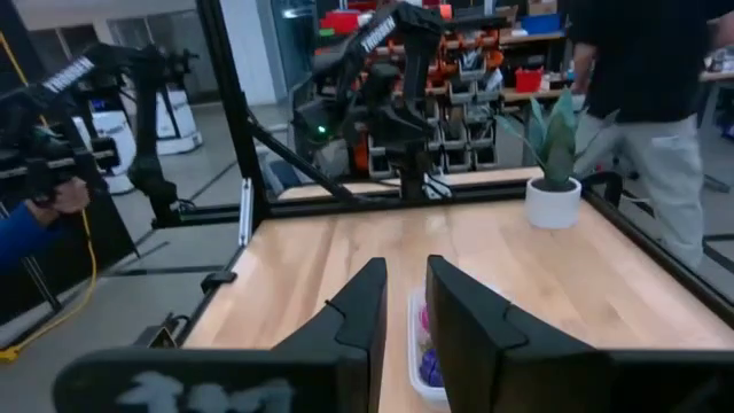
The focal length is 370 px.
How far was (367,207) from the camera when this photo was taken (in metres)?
0.86

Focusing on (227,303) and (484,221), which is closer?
(227,303)

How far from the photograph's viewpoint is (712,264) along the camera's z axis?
1.90 meters

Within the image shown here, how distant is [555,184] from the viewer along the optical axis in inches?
27.27

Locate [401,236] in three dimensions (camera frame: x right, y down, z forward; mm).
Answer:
(68, 55, 743)

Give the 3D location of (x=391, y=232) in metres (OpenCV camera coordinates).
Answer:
(0.049, 0.047, 0.762)

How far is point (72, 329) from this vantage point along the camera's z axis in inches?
76.68

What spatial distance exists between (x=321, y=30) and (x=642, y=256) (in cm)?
272.2

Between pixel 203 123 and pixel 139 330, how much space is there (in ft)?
12.93

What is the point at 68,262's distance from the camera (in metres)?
2.23

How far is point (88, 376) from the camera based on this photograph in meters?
0.04

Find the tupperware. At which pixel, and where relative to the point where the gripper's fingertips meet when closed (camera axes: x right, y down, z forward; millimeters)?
(415, 333), offset (47, 130, 332)

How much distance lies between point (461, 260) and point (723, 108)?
400.3cm

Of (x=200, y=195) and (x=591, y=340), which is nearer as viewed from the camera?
(x=591, y=340)

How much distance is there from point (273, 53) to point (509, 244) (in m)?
5.32

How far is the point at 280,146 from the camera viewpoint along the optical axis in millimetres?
820

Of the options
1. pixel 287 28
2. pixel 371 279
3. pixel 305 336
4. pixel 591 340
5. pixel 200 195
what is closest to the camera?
pixel 305 336

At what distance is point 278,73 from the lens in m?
5.31
